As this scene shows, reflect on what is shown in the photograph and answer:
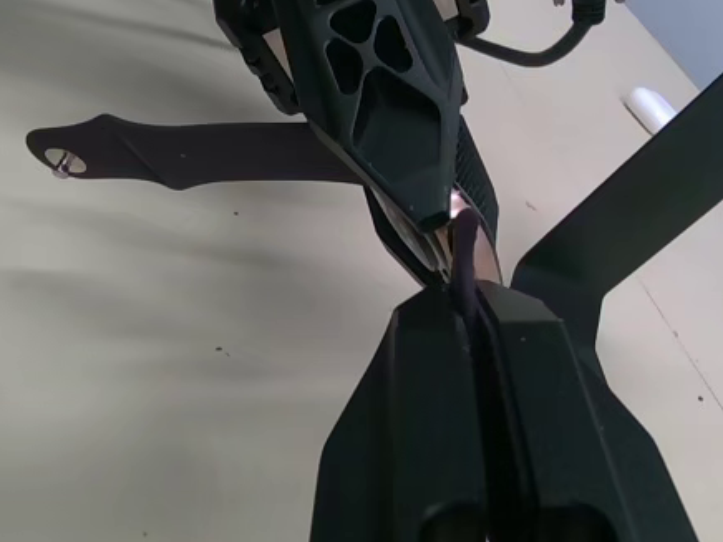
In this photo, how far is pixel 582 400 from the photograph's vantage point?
0.066 m

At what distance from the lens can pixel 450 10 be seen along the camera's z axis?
152 millimetres

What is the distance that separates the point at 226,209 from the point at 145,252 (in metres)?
0.037

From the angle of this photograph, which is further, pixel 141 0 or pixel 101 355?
pixel 141 0

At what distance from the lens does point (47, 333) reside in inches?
6.67

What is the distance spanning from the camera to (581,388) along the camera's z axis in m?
0.067

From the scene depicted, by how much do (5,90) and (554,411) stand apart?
0.700 feet

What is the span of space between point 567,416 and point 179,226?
0.559 ft

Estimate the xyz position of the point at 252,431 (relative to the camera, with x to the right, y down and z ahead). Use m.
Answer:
(-0.029, 0.044, 0.180)

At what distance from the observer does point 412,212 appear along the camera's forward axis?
0.331 ft

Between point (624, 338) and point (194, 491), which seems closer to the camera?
point (194, 491)

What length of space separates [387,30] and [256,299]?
0.116m

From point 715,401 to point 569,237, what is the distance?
0.131m

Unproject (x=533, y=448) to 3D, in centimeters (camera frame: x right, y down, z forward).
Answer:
(1.6, 1.7, 6.1)

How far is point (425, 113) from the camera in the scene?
0.109m

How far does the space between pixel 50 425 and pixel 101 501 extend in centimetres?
2.2

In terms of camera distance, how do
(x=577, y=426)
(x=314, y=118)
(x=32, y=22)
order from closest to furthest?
(x=577, y=426)
(x=314, y=118)
(x=32, y=22)

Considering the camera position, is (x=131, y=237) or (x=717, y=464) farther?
(x=717, y=464)

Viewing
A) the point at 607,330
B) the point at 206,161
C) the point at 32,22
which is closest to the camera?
the point at 206,161

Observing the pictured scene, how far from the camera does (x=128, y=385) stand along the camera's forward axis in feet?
0.563

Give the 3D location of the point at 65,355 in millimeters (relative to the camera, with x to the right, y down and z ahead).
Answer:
(-75, 21, 168)

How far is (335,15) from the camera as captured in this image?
113 mm

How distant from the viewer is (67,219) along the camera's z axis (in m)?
0.193
